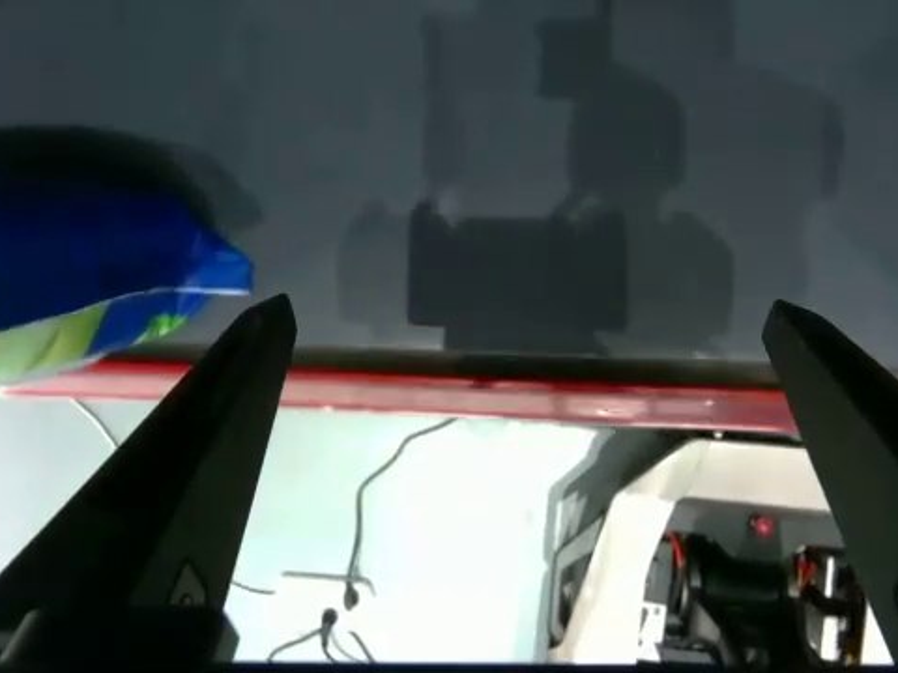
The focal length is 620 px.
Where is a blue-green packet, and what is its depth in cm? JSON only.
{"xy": [40, 253], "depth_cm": 15.0}
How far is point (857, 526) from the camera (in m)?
0.097
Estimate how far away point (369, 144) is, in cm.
21.4
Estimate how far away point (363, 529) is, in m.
1.207
